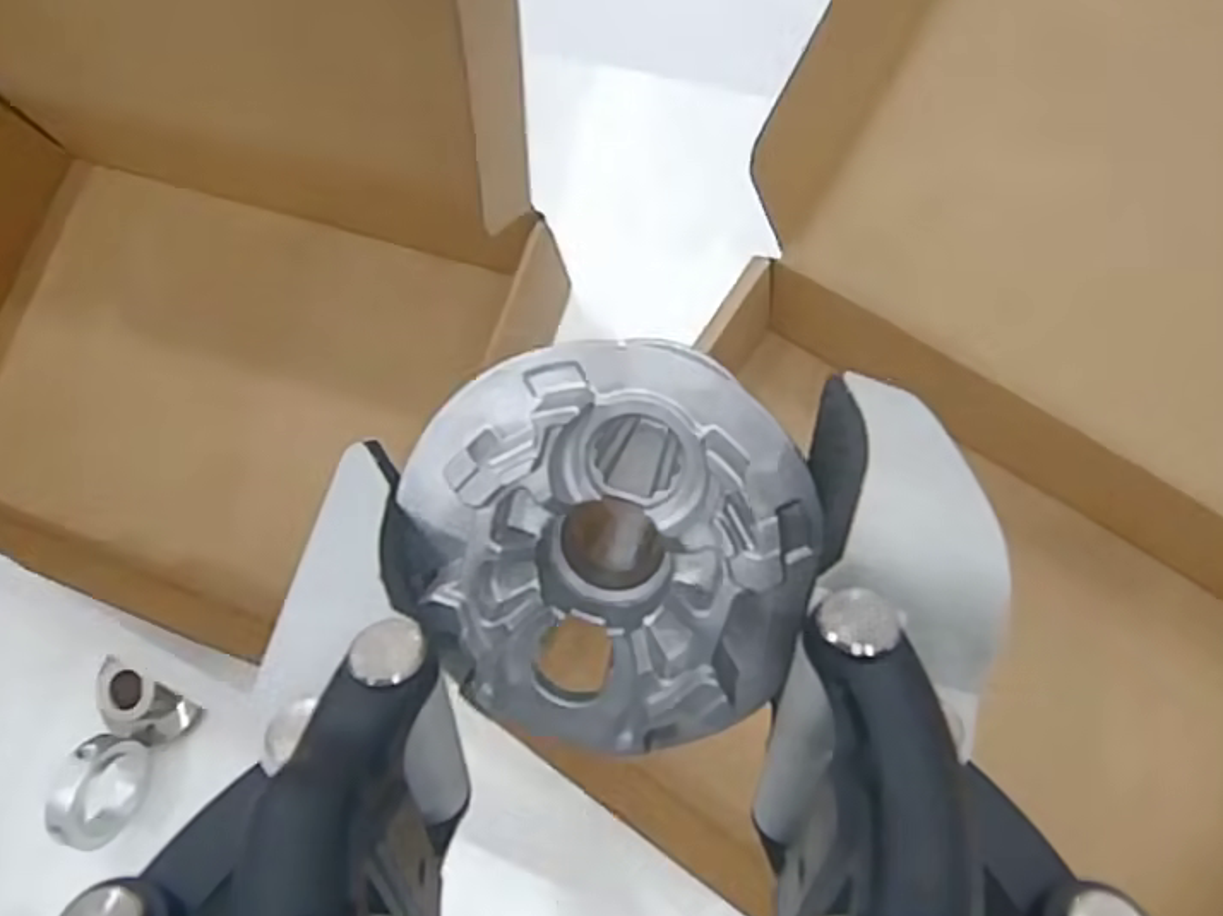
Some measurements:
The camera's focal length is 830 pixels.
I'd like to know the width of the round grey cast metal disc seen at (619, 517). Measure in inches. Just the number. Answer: 2.1
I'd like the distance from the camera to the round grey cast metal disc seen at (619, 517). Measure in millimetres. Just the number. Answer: 117
